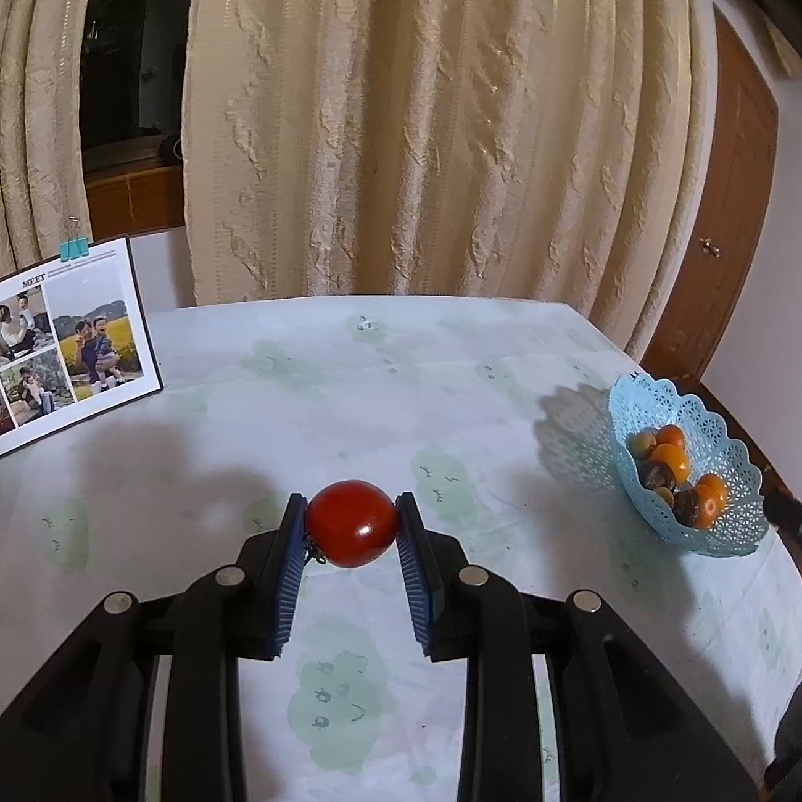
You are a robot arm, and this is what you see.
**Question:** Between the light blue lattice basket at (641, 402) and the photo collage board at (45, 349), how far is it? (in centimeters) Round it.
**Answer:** 56 cm

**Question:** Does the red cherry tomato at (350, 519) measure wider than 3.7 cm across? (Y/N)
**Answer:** N

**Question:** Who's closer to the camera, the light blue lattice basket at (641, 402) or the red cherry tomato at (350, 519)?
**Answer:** the red cherry tomato

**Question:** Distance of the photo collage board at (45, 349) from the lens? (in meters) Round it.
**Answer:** 0.24 m

